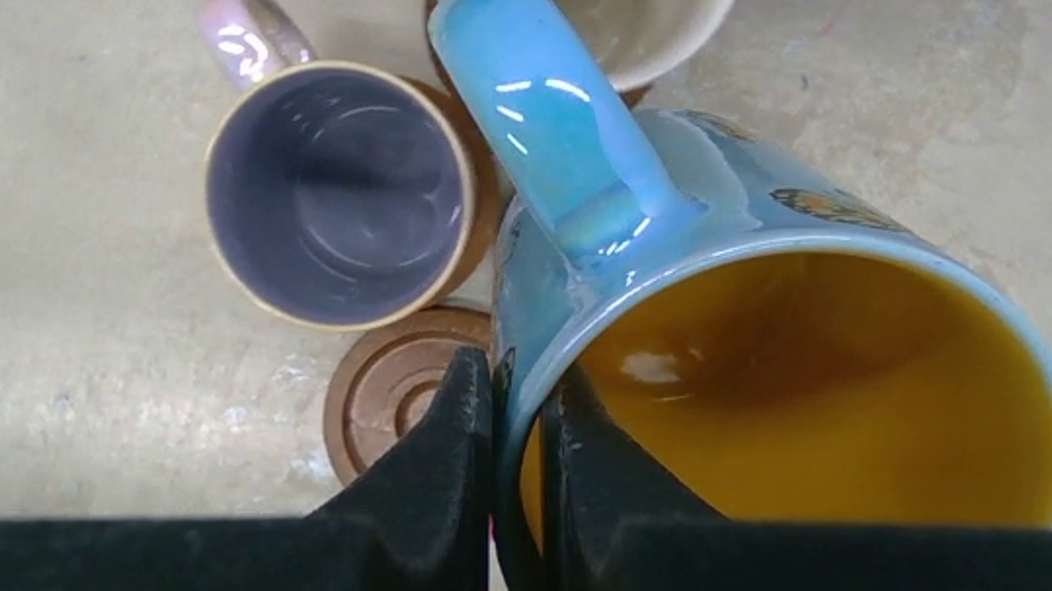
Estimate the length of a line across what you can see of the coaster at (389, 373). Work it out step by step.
Actual size ≈ 9.0 cm
Opposite edges: (326, 445), (458, 309)
Size in the image = √((458 − 326)² + (445 − 309)²) = 190 px
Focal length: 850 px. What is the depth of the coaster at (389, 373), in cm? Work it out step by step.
Depth = focal length × actual size ÷ size in the image = 850 × 9.0 ÷ 190 = 40.3 cm
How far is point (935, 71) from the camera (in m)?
0.396
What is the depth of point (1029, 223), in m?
0.408
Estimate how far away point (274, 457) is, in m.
0.408
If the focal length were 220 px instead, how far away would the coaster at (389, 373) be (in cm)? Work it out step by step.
Depth = focal length × actual size ÷ size in the image = 220 × 9.0 ÷ 190 = 10.4 cm
